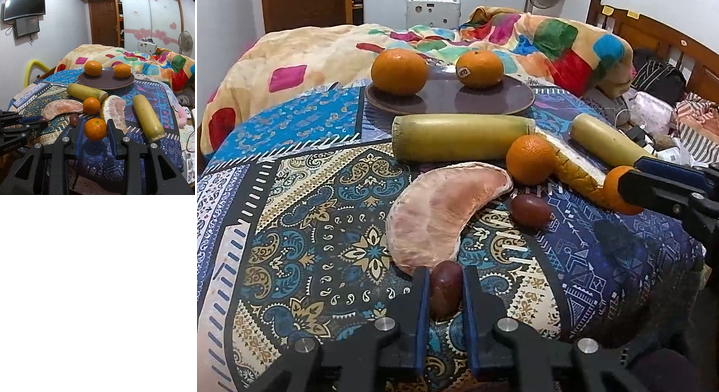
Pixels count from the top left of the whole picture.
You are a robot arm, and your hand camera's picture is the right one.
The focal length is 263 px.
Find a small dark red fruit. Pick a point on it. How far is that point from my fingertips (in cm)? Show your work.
Where the fingertips would meet: pixel (446, 275), depth ≈ 13.1 cm
Small dark red fruit: pixel (445, 289), depth ≈ 11.2 cm
Ahead = object depth − fingertip depth = 11.2 − 13.1 = -1.9 cm
Right of the fingertips ≈ 0.0 cm
Down from the fingertips ≈ 0.1 cm
Straight-line distance = √(ahead² + right² + down²) = √((-1.9)² + 0.0² + 0.1²) = 1.9 cm
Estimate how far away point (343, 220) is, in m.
0.158
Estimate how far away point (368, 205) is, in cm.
16.8
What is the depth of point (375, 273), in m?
0.133
